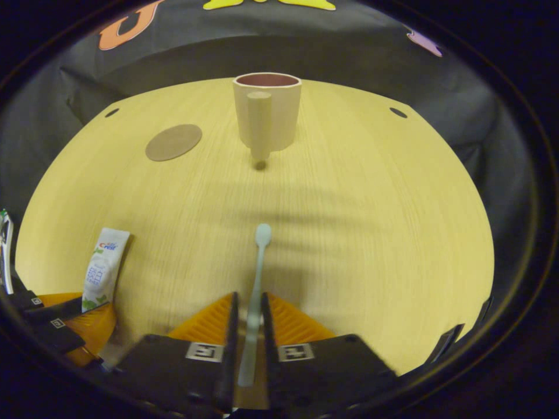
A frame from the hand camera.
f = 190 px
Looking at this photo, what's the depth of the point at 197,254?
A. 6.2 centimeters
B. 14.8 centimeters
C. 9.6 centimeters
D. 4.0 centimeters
B
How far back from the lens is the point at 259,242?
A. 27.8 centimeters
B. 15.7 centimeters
B
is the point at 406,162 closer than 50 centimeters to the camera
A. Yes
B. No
A
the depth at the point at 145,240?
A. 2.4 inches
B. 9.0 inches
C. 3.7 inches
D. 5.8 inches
D
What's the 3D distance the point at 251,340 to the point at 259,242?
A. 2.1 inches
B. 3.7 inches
B
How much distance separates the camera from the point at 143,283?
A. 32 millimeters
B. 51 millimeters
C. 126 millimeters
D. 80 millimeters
C
